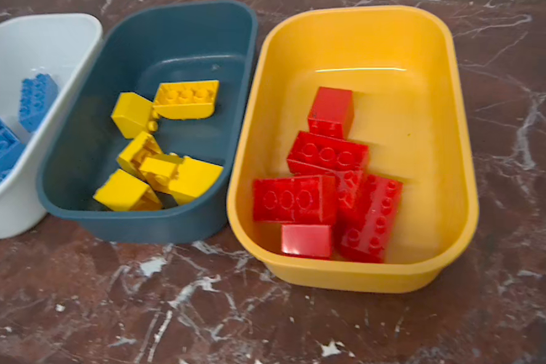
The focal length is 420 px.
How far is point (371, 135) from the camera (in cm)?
38.3
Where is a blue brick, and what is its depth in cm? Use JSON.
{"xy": [38, 89], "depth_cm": 46.8}
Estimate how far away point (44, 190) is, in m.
0.32
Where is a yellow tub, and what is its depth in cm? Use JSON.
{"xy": [383, 52], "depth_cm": 41.4}
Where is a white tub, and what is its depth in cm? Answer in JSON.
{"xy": [30, 45], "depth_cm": 50.2}
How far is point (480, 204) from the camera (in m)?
0.33
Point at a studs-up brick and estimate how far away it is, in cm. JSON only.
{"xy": [182, 99], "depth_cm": 42.4}
